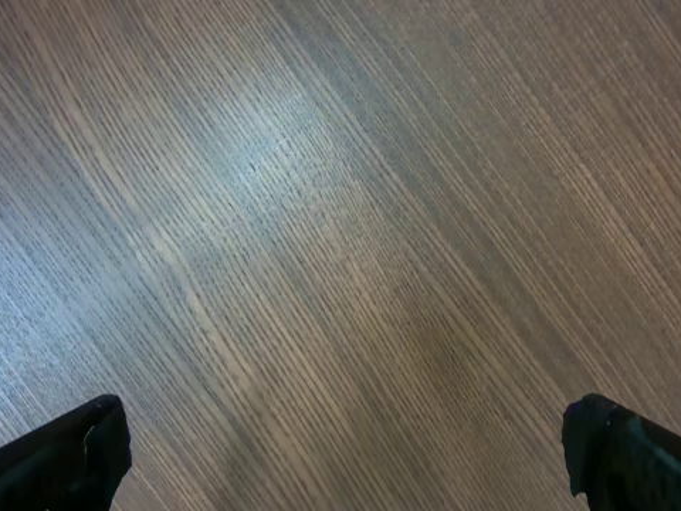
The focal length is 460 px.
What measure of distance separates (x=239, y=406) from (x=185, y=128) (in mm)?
125

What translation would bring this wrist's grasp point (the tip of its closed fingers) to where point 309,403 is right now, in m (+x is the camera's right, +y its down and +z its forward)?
(-0.015, 0.032, 0.109)

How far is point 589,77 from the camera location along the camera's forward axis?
208 mm

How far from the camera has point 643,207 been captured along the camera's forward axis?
0.208 metres

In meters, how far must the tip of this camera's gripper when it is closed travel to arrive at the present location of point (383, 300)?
0.112

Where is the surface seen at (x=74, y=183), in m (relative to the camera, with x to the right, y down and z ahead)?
(-0.116, -0.031, 0.204)

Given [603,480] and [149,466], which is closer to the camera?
[603,480]

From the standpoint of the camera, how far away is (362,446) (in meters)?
0.204

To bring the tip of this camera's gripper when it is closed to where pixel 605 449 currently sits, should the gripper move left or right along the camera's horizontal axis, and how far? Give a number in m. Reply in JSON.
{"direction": "right", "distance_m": 0.047}

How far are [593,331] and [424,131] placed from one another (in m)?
0.120

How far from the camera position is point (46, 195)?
0.204 metres

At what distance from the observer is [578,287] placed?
8.13 inches

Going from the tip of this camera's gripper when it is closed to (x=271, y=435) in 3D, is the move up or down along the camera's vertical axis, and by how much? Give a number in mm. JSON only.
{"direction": "down", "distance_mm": 45}

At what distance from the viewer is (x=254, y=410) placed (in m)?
0.204

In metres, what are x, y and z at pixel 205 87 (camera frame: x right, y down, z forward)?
(-0.060, -0.074, 0.205)

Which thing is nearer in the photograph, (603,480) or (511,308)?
(603,480)

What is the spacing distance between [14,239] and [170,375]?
0.090 meters

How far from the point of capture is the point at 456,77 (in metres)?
0.207

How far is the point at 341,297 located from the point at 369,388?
0.042 metres

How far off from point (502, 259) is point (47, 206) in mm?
203

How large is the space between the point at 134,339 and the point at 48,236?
0.058 metres

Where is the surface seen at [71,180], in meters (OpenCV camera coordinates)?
(-0.117, -0.033, 0.204)

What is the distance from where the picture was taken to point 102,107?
8.05 inches

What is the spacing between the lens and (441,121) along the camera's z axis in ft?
0.677
